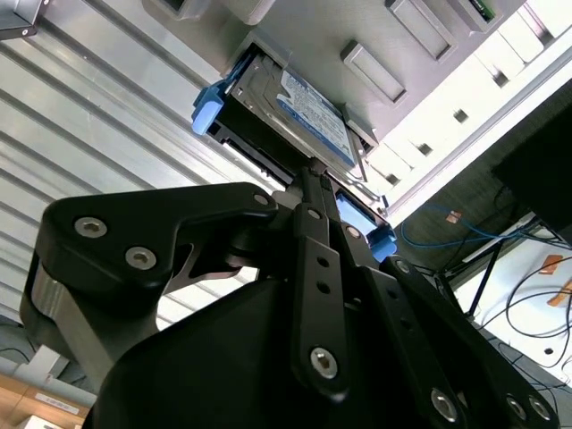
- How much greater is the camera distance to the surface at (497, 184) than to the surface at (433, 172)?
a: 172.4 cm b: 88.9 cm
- b
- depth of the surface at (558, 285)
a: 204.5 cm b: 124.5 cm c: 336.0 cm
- b
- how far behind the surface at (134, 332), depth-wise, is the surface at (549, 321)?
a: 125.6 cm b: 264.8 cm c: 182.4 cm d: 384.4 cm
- a
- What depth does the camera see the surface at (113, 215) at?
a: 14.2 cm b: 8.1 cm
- b
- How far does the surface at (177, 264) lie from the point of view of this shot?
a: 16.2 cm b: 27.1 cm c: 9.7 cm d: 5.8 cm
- c
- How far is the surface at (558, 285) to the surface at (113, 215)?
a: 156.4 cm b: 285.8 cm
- a
